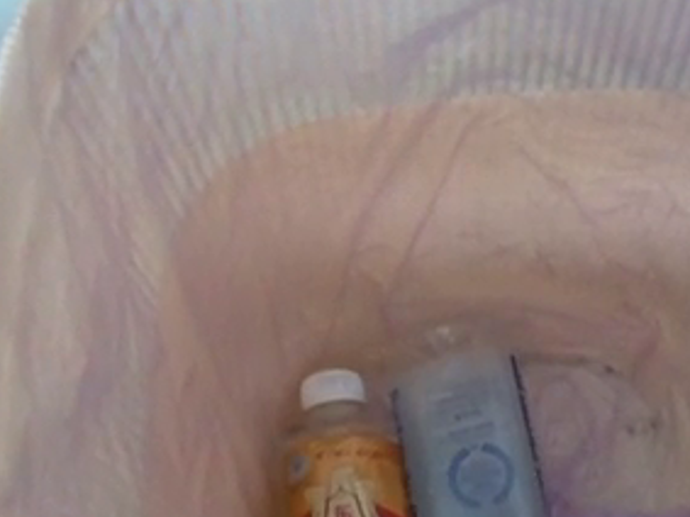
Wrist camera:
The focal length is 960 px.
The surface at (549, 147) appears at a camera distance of 35.0 cm.
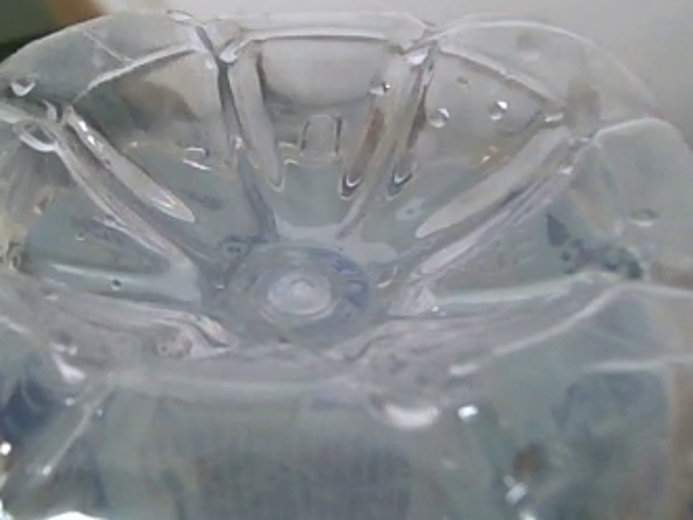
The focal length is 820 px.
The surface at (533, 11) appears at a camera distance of 57.3 cm.
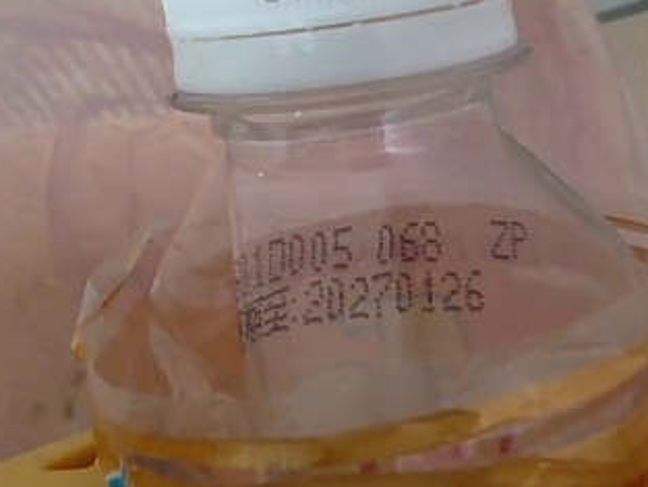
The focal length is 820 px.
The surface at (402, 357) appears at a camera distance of 6.6 cm.
